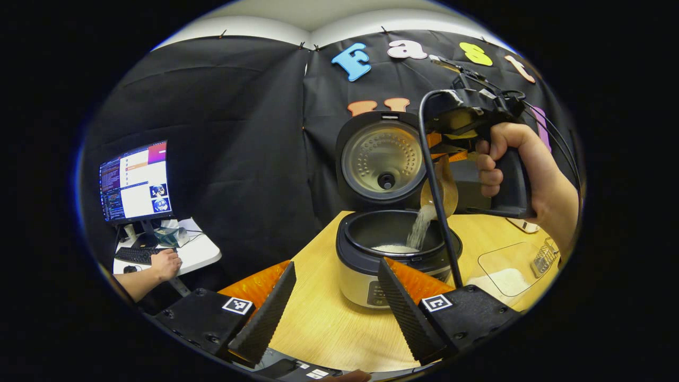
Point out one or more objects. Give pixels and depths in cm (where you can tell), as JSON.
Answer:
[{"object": "wooden spoon", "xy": [449, 191]}, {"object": "monitor", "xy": [135, 180]}, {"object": "keyboard", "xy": [137, 255]}, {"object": "rice cooker", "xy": [354, 276], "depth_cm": 21.1}, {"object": "small wire rack", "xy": [543, 258]}]

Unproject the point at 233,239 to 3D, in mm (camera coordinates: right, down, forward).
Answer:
(-561, 286, 743)

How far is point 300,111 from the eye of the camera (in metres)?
0.876

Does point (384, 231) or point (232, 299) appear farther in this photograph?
point (384, 231)

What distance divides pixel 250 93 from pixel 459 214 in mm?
1261

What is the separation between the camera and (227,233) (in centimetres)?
71.8

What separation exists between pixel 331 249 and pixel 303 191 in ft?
1.855

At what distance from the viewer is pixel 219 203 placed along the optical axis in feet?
2.223

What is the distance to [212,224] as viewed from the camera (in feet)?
2.175

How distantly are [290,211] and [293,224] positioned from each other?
90 mm

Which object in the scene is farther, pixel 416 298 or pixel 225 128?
pixel 225 128

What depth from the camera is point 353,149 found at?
0.334m

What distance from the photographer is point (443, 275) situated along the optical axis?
0.584 ft

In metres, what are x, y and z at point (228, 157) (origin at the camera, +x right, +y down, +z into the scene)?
(-0.529, -0.190, 0.673)

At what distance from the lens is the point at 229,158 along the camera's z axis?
67.5 cm

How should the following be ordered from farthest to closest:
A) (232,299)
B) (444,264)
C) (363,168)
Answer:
(363,168), (444,264), (232,299)

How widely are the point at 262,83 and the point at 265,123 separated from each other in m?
0.291

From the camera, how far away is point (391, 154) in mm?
339
